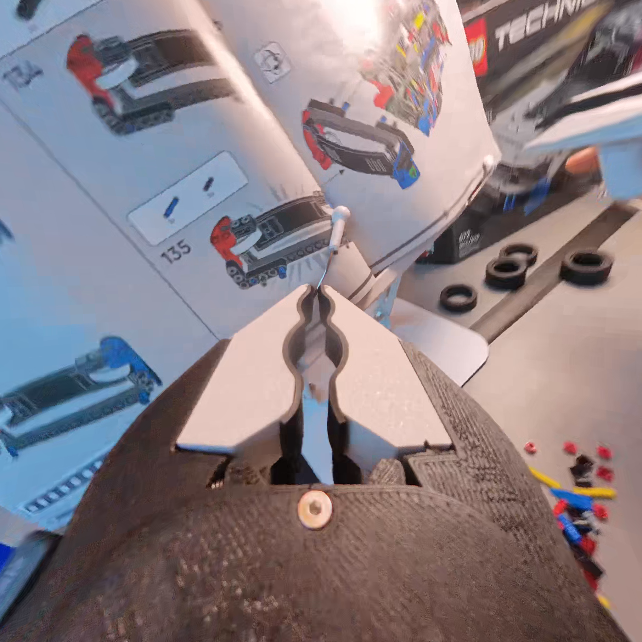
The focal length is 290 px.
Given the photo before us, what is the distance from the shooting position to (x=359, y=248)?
186mm

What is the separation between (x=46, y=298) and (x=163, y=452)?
10.3 cm

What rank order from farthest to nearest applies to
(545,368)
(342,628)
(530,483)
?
(545,368), (530,483), (342,628)

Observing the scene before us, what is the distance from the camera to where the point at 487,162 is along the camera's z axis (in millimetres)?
267

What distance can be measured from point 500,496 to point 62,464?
0.179 meters

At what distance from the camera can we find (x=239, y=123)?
5.25 inches

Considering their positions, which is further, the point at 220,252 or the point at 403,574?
the point at 220,252

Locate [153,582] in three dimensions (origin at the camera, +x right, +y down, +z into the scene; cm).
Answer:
(-2.5, 3.8, 4.3)

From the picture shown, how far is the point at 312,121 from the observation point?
167 millimetres

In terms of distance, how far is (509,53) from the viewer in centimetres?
28.3

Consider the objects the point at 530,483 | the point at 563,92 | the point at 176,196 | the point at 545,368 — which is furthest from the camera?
the point at 563,92

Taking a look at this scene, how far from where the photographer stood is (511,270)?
369 millimetres

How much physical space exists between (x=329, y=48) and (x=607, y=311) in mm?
353

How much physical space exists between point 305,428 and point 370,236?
0.218 meters

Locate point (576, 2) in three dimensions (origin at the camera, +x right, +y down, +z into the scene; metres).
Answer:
(0.252, -0.317, 0.276)

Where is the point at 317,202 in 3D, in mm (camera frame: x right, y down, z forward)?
(-2, -69, 161)

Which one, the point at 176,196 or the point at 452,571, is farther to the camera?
the point at 176,196

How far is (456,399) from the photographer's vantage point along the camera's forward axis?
7.7 cm

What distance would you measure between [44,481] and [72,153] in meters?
0.151

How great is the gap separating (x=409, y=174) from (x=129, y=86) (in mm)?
162

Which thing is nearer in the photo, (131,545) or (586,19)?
(131,545)

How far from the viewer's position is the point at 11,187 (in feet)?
0.347

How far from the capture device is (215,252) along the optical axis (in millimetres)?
137
